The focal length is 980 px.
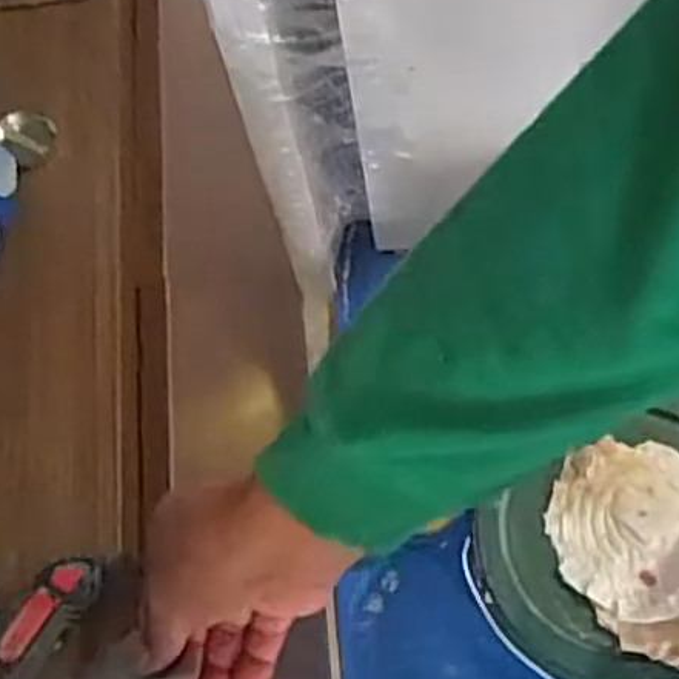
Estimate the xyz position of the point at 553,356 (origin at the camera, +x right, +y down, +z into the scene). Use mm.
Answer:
(71, 6, 321)

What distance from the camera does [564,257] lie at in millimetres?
309

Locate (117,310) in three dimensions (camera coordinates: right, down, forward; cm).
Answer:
(-14.0, -1.8, 63.6)

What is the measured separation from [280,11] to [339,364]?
647 millimetres

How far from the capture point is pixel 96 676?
1.563ft

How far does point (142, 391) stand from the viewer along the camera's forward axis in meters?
0.630

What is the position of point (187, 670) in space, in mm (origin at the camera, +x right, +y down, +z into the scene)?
(-75, 165, 485)

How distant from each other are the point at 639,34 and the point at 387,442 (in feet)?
0.534

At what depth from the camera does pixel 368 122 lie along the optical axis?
3.807 ft

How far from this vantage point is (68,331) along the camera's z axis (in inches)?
24.36

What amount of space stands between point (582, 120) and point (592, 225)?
3.1cm

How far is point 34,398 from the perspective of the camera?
23.52 inches

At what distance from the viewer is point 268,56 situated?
3.196 feet

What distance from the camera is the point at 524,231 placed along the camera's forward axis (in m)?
0.318

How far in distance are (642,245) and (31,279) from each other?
0.428 m

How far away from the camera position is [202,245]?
1.092 m
